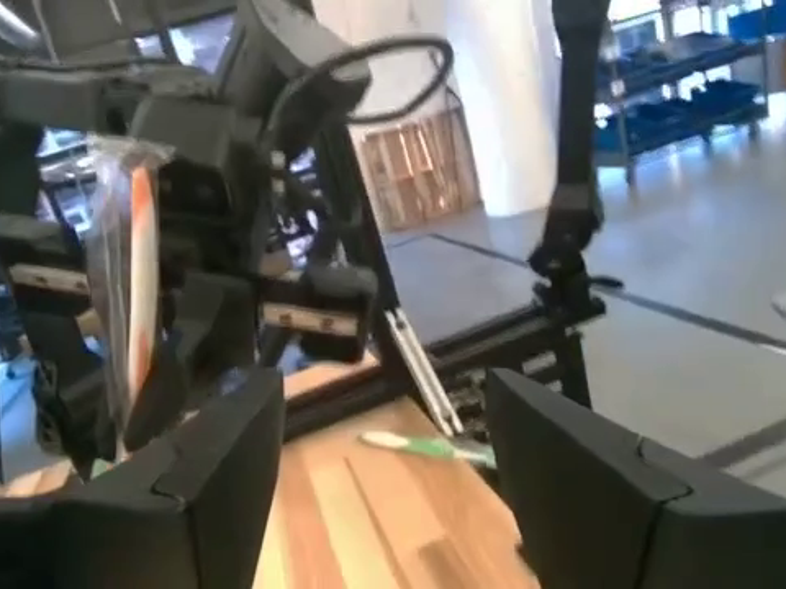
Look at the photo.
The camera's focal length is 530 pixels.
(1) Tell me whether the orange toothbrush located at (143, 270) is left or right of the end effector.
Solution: Left.
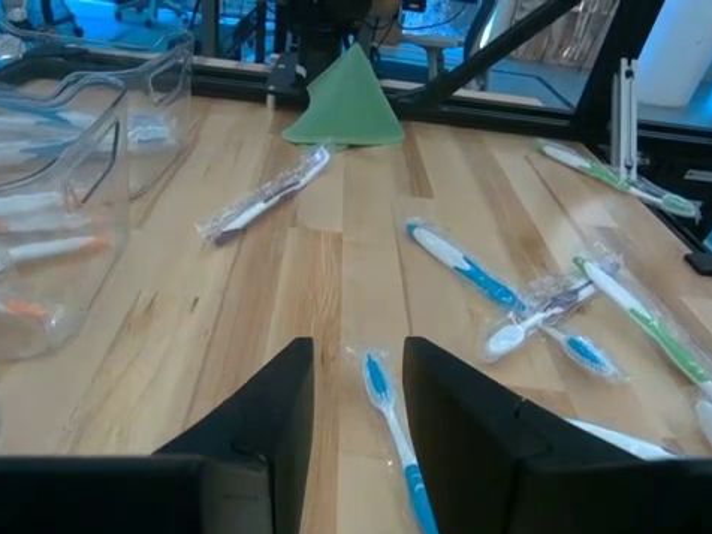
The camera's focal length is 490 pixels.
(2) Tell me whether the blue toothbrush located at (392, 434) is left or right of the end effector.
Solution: Right.
